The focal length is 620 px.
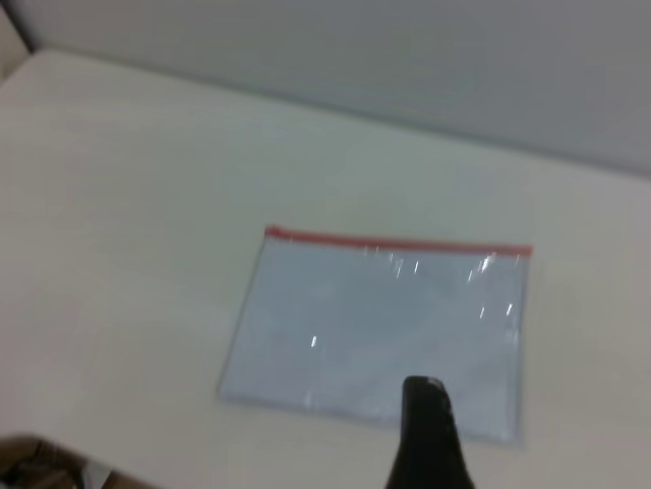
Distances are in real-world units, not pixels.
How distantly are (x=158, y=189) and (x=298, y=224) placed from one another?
0.209m

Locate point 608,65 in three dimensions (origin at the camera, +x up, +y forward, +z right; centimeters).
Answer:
(20.2, 68.6, 31.7)

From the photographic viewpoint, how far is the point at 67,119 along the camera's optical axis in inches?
37.61

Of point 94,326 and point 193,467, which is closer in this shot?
point 193,467

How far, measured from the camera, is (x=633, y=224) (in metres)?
0.741

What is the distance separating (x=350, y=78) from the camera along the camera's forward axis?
854 mm

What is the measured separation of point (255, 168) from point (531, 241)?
1.229ft

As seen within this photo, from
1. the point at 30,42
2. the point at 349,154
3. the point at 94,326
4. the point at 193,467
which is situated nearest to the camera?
the point at 193,467

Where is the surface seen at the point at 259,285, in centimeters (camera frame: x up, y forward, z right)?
(-4.3, 74.2, -7.2)

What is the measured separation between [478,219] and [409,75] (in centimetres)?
20.9

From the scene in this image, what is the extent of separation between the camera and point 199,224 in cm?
80.9

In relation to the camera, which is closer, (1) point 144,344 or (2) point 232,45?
(1) point 144,344

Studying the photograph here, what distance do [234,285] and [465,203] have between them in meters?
0.308

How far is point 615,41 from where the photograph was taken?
2.162 ft

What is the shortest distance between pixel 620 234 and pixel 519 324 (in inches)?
6.97

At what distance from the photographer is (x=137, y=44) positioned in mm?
967

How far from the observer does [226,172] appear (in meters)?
0.858

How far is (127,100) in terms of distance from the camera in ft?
3.175

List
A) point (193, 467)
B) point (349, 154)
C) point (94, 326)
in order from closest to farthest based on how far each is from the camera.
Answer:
point (193, 467) < point (94, 326) < point (349, 154)

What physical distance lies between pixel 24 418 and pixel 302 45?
1.862 ft

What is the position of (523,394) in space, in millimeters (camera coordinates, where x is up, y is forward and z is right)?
(-147, 633, 206)

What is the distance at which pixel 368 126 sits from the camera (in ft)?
2.910
